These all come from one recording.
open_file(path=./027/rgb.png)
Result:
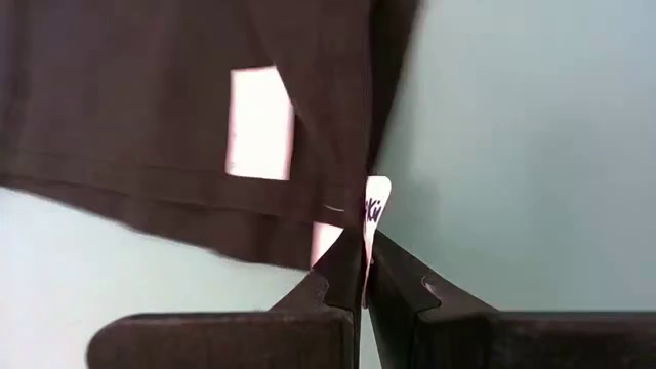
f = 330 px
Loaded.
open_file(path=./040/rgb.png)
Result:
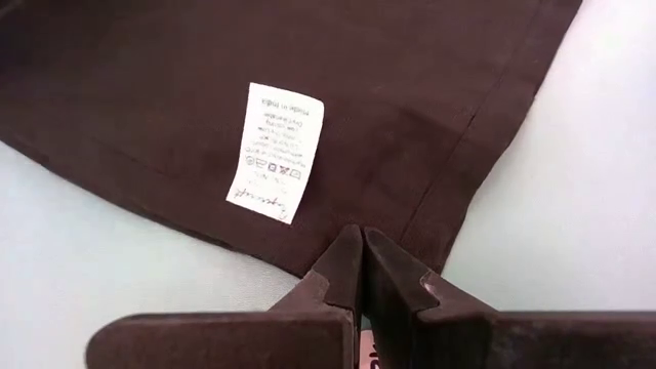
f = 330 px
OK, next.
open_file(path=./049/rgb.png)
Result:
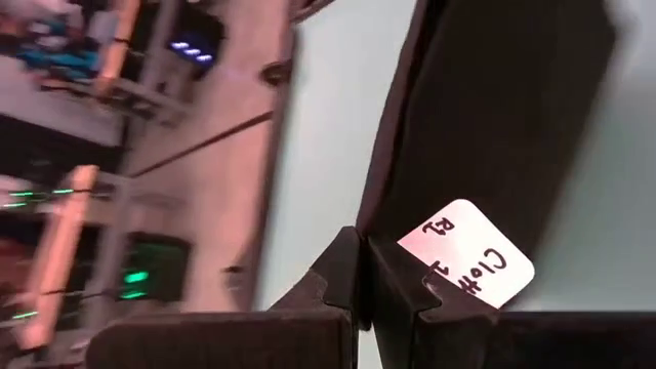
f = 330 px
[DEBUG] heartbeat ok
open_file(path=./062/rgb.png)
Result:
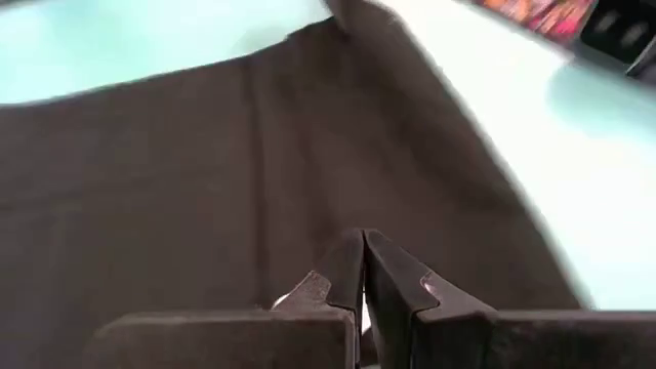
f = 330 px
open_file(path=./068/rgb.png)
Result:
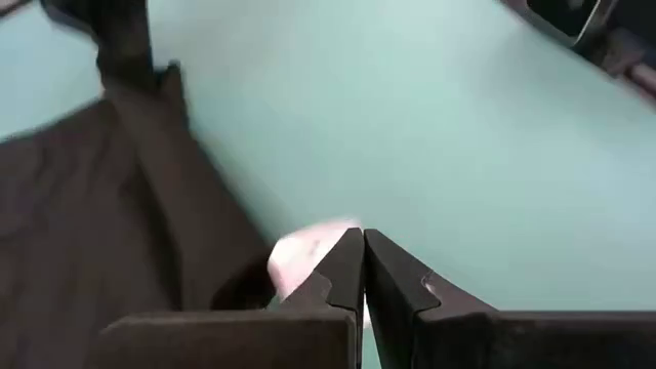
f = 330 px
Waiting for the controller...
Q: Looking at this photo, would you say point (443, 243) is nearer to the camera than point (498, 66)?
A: Yep.
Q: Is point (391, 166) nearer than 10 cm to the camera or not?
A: Nope.
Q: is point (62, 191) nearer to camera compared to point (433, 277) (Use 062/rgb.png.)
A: Nope.
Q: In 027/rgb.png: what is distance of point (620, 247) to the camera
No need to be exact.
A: 10 cm from the camera.
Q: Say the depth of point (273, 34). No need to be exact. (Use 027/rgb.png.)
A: Its depth is about 14 cm.
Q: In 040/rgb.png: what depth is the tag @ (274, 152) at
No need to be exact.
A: About 13 cm from the camera.
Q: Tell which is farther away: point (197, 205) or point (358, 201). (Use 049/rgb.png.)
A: Point (197, 205) is further away.
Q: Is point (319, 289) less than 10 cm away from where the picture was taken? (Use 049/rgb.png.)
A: Yep.
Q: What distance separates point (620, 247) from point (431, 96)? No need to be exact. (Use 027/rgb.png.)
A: Straight line: 8 cm.
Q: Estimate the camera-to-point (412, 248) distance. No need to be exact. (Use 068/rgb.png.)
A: Around 16 cm.
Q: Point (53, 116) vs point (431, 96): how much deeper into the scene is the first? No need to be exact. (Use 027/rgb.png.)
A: by 6 cm
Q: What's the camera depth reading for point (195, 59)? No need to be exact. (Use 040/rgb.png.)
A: I'd estimate 15 cm.
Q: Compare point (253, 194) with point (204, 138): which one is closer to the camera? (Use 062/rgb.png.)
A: Point (253, 194) is nearer.
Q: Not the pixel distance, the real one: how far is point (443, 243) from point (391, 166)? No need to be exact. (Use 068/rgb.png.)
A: It's about 5 cm.
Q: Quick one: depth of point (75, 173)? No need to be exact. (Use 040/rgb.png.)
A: I'd estimate 14 cm.
